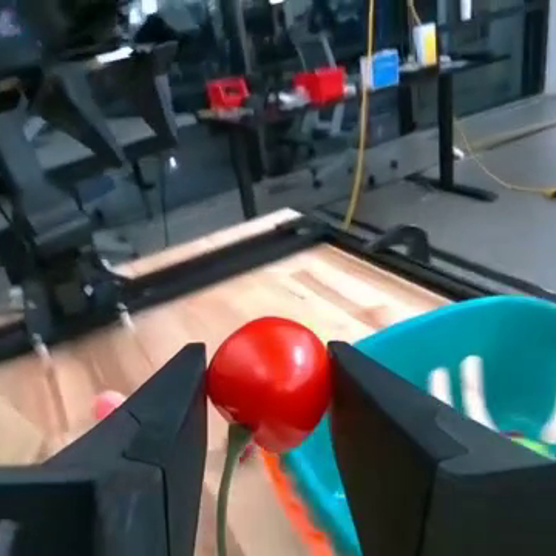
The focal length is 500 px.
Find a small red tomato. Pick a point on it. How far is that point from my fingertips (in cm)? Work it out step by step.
Where the fingertips would meet: pixel (272, 363), depth ≈ 10.9 cm
Small red tomato: pixel (267, 386), depth ≈ 9.2 cm
Forward = object depth − fingertip depth = 9.2 − 10.9 = -1.7 cm
Right of the fingertips ≈ -0.3 cm
Down from the fingertips ≈ 0.1 cm
Straight-line distance = √(forward² + right² + down²) = √((-1.7)² + (-0.3)² + 0.1²) = 1.7 cm
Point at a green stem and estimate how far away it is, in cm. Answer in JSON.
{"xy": [240, 434], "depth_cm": 9.8}
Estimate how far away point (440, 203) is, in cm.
309.4
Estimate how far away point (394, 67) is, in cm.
243.2
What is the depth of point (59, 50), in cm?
35.5
